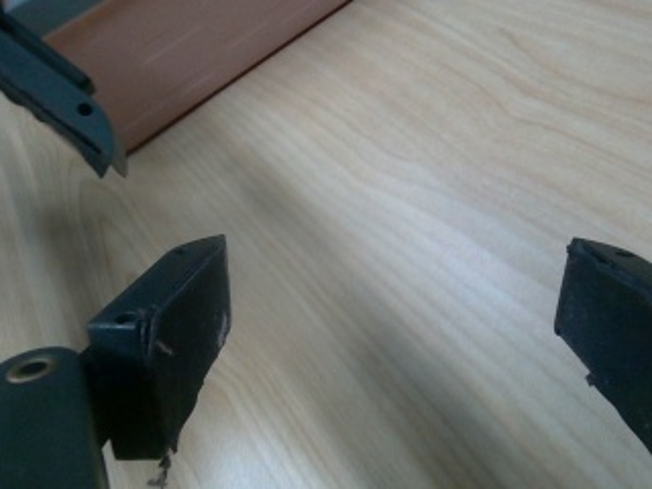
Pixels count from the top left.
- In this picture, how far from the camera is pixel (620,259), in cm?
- 7.8 cm
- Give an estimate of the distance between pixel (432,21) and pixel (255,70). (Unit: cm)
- 11.0 cm
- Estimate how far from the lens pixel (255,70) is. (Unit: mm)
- 275 mm
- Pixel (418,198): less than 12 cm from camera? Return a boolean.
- False
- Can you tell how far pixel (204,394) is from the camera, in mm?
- 167 mm
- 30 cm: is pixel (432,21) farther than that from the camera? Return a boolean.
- False
